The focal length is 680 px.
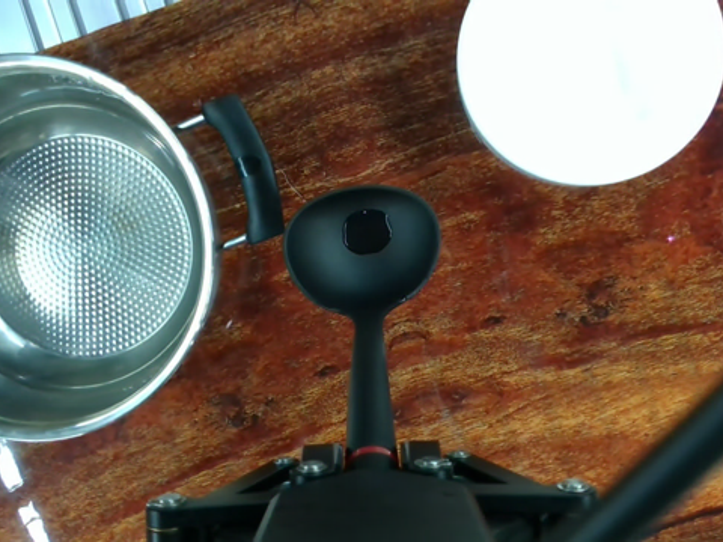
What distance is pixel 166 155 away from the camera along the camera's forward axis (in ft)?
1.827

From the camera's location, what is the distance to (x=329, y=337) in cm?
59.2

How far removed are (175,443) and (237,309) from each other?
0.134 meters

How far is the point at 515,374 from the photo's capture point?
579 mm

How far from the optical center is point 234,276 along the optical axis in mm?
596

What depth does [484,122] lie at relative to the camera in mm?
490

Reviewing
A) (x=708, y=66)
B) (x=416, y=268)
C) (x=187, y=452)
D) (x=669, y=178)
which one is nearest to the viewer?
(x=416, y=268)

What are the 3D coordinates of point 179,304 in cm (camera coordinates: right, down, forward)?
(-15.4, 2.9, 58.1)

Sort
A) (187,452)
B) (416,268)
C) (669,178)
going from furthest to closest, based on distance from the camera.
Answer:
1. (187,452)
2. (669,178)
3. (416,268)

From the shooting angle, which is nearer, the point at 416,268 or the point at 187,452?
the point at 416,268

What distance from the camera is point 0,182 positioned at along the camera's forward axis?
0.589 meters

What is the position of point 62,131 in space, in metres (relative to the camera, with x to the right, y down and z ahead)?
(-0.249, -0.116, 0.578)

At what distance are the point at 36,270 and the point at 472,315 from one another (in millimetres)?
376

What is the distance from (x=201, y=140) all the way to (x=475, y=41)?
0.811ft

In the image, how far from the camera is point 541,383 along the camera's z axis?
0.578 metres

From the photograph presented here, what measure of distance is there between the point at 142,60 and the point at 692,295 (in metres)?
0.504

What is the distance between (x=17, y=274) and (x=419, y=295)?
346 mm

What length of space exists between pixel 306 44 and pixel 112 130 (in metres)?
0.176

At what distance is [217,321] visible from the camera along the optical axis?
1.967ft

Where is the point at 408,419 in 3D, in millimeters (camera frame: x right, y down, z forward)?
(41, 129, 590)

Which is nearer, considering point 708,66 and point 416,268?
point 416,268

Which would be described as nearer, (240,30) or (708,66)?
(708,66)

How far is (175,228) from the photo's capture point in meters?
0.581
